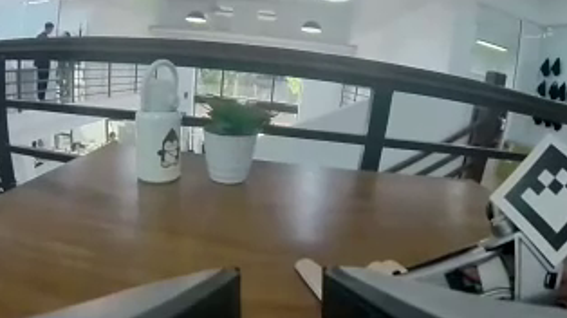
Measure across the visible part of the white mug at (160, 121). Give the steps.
Real size: about 7.8 cm
Endpoints: (136, 121), (181, 121)
Apparent size = 181 - 136 = 45 px
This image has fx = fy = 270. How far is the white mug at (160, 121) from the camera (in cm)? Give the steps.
Depth = focal length * real size / apparent size = 270 * 7.8 / 45 = 46.8 cm
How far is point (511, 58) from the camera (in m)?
3.083
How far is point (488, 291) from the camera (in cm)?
14.8
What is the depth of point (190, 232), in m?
0.335
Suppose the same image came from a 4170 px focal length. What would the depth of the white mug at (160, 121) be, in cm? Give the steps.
Depth = focal length * real size / apparent size = 4170 * 7.8 / 45 = 722.8 cm
